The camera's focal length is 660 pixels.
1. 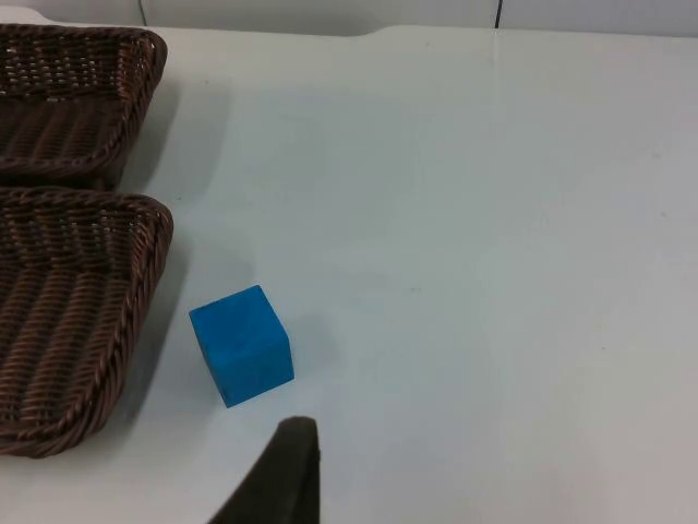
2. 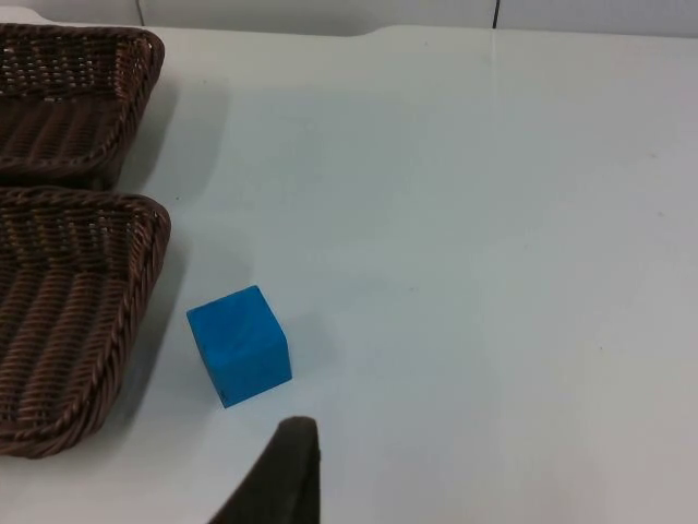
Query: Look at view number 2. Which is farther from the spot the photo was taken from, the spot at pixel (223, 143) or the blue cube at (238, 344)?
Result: spot at pixel (223, 143)
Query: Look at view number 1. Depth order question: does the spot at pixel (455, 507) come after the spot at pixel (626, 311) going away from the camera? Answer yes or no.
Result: No.
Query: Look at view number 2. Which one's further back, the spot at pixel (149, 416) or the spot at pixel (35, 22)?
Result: spot at pixel (35, 22)
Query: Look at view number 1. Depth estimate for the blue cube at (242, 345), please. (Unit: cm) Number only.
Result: 40.7
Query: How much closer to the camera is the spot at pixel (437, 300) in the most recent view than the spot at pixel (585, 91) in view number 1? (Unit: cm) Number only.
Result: 16.2
